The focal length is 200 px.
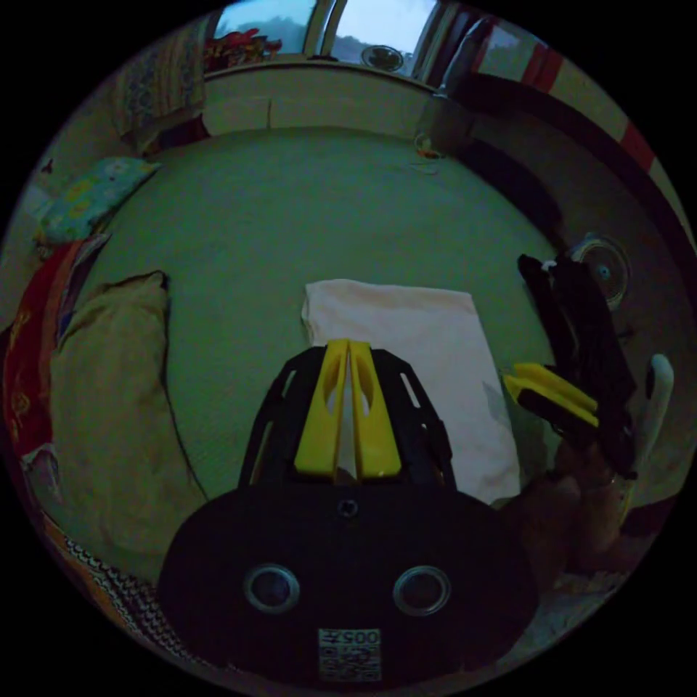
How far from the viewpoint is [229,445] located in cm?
22.7

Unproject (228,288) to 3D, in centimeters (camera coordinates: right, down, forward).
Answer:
(-20.8, -11.2, 29.5)

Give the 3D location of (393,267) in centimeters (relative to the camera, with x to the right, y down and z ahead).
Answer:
(7.9, -17.1, 37.0)

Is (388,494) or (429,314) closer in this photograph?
(388,494)

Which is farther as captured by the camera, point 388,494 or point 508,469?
point 508,469

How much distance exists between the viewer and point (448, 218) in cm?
50.8

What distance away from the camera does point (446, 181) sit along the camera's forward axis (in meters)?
0.674

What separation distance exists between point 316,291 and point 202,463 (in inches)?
12.18

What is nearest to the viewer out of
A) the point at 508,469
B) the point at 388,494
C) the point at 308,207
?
the point at 388,494

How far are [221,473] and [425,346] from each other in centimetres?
36.0

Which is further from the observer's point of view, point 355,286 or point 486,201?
point 486,201

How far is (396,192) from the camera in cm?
51.7

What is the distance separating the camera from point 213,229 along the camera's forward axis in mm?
338

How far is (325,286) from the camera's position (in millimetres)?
317

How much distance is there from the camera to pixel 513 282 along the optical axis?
1.470 feet

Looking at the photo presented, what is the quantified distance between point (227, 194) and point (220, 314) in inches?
16.69

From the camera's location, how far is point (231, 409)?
0.792 feet

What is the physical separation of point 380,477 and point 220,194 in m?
0.704

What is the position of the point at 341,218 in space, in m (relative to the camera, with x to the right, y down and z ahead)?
(-0.024, -0.315, 0.407)

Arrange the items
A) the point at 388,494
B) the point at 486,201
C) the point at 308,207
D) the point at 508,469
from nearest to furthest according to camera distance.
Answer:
the point at 388,494 < the point at 508,469 < the point at 308,207 < the point at 486,201

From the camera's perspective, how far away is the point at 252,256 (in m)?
0.325

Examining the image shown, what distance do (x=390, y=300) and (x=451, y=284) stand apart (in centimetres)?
16.3

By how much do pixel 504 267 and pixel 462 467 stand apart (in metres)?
0.551
